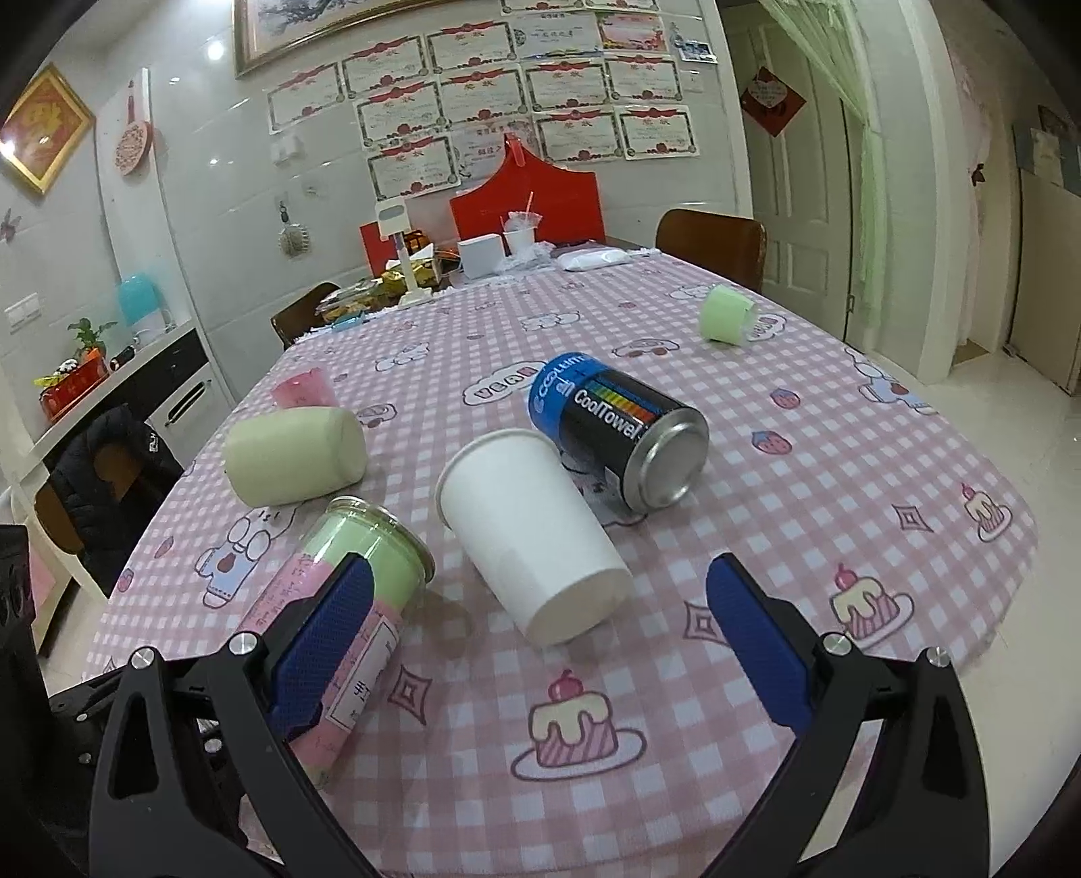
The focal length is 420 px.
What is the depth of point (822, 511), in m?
0.207
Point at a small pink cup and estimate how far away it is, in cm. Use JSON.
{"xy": [309, 388], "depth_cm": 36.7}
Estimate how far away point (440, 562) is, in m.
0.238
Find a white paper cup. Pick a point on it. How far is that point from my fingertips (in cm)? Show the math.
Where the fingertips would meet: at (540, 556), depth ≈ 12.9 cm
White paper cup: at (508, 498), depth ≈ 18.4 cm
Ahead = object depth - fingertip depth = 18.4 - 12.9 = 5.5 cm
Right of the fingertips ≈ -1.4 cm
Down from the fingertips ≈ -1.1 cm
Total distance = √(ahead² + right² + down²) = √(5.5² + (-1.4)² + (-1.1)²) = 5.8 cm
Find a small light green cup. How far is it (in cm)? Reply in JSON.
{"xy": [726, 315], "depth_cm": 37.4}
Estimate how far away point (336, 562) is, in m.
0.161
